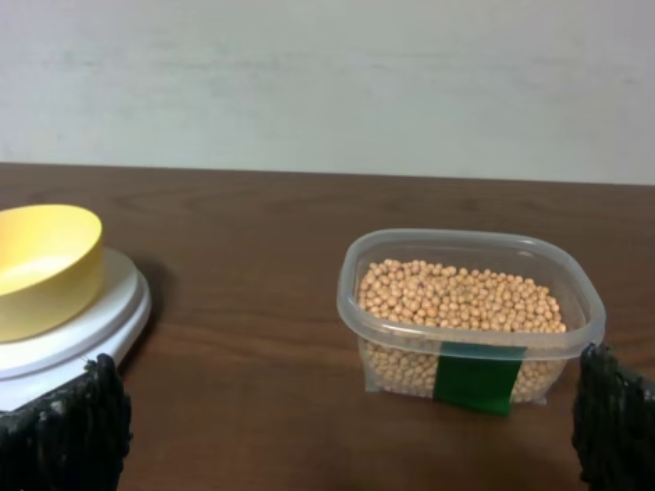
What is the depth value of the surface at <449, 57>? About 517 millimeters.
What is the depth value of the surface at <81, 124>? About 626 millimeters.
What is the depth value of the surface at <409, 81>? About 536 millimeters.
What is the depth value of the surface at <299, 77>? About 552 millimeters.
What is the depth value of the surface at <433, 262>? About 338 millimeters.
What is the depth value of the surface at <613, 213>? About 497 millimeters.
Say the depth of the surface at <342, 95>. About 556 millimeters.
